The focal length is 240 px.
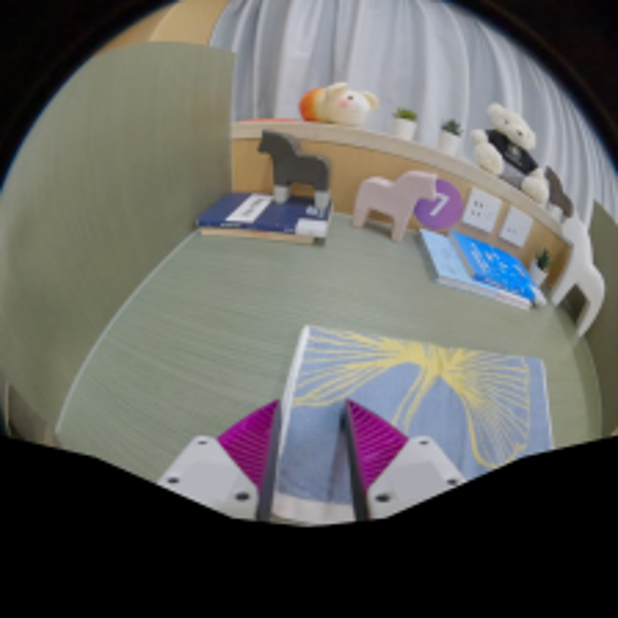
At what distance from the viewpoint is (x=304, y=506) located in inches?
4.97

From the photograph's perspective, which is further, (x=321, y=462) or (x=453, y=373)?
(x=453, y=373)

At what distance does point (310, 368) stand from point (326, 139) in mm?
425

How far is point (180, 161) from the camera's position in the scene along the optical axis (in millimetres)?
296

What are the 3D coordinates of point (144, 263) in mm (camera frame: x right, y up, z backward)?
(-245, 67, -293)

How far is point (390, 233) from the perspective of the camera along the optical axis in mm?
458

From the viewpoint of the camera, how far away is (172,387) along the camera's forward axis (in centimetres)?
19.6

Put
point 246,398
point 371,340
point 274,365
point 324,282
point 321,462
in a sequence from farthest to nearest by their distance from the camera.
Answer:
point 324,282, point 371,340, point 274,365, point 246,398, point 321,462

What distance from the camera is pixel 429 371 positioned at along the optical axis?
21.9 centimetres

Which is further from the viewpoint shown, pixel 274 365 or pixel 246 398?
pixel 274 365

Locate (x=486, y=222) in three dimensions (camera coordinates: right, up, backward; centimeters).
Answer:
(40.1, 19.5, -40.7)

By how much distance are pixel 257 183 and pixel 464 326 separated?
1.607 feet

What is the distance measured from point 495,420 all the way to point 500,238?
46.5 cm

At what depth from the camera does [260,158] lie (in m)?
0.439

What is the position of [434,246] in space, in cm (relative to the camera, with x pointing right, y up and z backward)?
(23.9, 11.7, -40.8)

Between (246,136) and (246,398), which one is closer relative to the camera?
(246,398)

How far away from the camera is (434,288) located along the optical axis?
1.110 ft

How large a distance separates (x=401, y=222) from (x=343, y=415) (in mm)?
360

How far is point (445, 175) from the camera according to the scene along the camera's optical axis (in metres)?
0.377

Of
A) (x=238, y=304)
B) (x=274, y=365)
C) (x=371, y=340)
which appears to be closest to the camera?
(x=274, y=365)

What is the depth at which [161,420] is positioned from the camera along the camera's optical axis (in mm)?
170

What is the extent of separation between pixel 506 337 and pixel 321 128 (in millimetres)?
495

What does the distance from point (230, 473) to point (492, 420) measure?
24.6 cm
